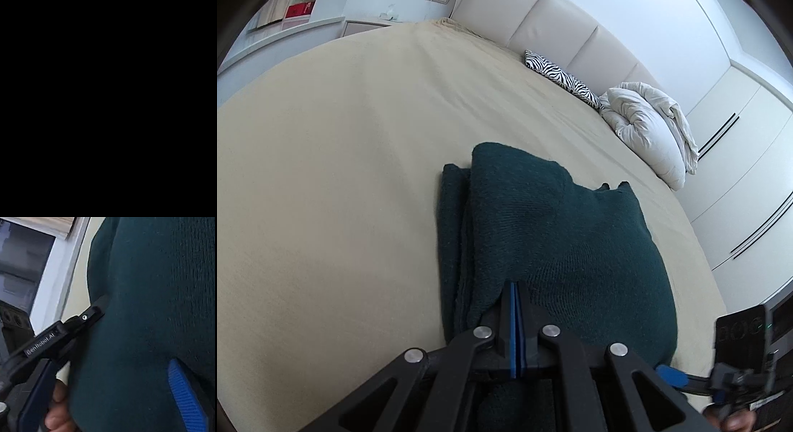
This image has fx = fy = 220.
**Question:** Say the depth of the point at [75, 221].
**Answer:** 2.50 m

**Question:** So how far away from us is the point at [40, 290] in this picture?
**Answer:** 2.64 m

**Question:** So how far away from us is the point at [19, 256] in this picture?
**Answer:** 2.64 m

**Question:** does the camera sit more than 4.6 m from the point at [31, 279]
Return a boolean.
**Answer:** false

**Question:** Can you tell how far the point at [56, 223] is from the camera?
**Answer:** 2.46 m

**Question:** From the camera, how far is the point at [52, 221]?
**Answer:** 2.44 m

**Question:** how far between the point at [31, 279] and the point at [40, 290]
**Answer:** 0.22 m

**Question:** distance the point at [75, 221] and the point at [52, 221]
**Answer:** 0.27 m

